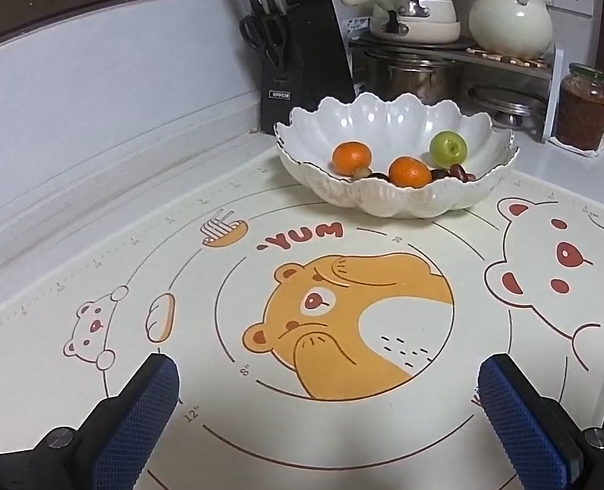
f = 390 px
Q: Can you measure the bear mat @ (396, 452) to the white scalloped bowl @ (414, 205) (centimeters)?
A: 22.2 cm
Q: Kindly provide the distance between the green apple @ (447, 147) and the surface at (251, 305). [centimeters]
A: 30.4 cm
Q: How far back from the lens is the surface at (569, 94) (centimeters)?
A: 50.5 cm
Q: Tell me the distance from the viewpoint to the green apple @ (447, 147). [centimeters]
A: 44.3 cm
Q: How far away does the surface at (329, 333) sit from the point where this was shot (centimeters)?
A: 28.9 cm
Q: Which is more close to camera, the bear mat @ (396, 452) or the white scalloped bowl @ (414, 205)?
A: the bear mat
